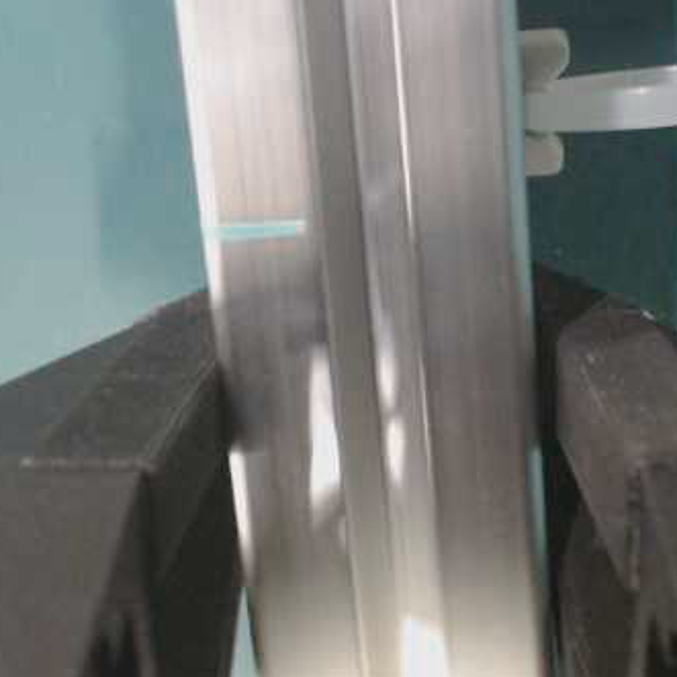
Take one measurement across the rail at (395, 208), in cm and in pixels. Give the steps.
Actual size ≈ 2.7 cm
Edge pixels: (202, 222), (524, 200)
Apparent size = sqrt((524 - 202)^2 + (222 - 200)^2) = 323 px
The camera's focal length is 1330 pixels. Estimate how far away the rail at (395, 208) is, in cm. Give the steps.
Distance = focal length * actual size / apparent size = 1330 * 2.7 / 323 = 11.1 cm
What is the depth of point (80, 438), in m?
0.092
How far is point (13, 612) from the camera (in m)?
0.073
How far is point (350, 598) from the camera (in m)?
0.118
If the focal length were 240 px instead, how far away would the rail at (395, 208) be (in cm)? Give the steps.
Distance = focal length * actual size / apparent size = 240 * 2.7 / 323 = 2.0 cm
